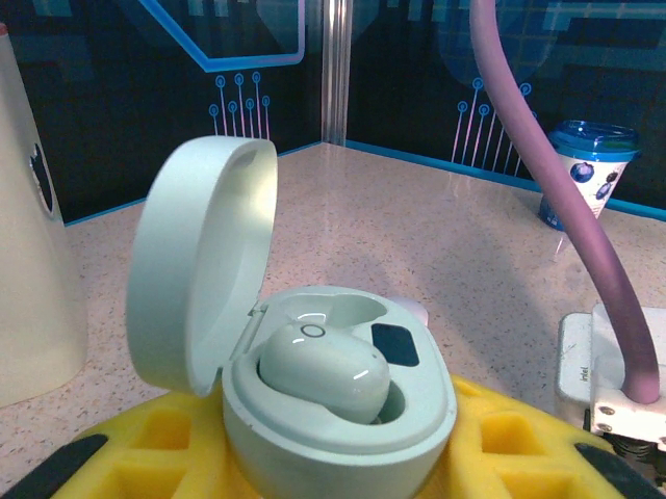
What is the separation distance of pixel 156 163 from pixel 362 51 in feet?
1.42

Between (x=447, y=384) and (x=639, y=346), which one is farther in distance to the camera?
(x=639, y=346)

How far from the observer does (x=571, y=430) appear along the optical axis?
2.50 inches

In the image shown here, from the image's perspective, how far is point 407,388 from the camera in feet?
0.21

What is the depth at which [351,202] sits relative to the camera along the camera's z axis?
53.3 centimetres

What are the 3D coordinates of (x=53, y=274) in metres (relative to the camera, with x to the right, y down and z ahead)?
(-0.165, 0.015, 0.237)

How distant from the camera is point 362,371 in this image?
0.06 metres

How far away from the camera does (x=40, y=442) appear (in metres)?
0.22

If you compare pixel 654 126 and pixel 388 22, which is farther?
pixel 388 22

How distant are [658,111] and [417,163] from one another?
327mm

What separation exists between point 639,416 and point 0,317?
289 millimetres

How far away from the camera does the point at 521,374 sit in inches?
10.97

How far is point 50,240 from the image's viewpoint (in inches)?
9.22

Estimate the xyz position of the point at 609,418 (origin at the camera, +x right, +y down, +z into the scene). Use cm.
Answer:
(7.8, 4.8, 11.4)

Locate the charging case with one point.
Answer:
(342, 426)

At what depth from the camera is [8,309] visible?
0.22 metres

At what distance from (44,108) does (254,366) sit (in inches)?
19.71

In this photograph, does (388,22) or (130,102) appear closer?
(130,102)
